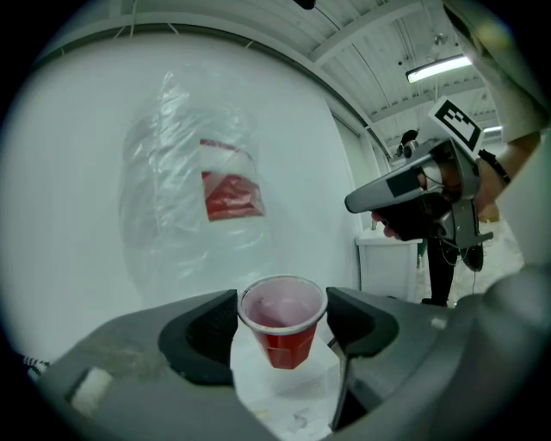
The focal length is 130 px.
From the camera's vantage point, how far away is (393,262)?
2.672 ft

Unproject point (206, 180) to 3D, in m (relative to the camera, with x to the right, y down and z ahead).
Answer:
(-0.075, -0.044, 0.123)

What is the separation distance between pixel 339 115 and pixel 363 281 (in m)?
2.292

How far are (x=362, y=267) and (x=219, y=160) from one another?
4.181 feet

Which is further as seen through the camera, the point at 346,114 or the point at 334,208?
the point at 346,114

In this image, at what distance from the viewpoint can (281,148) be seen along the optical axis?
0.678 meters

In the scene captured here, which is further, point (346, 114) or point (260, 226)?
point (346, 114)

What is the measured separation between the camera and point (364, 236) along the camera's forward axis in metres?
0.975

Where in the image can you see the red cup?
[282, 326]

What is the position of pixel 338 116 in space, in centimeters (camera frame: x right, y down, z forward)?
(95.8, -166.0, 159.8)

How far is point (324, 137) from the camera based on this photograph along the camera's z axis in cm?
101.3

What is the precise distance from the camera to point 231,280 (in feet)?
1.417

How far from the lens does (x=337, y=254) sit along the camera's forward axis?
0.838 meters

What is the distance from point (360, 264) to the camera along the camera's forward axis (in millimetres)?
1015

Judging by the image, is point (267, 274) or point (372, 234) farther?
point (372, 234)

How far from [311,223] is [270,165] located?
1.246ft

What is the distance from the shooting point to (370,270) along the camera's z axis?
3.115 feet

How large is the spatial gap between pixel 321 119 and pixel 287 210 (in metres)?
1.155
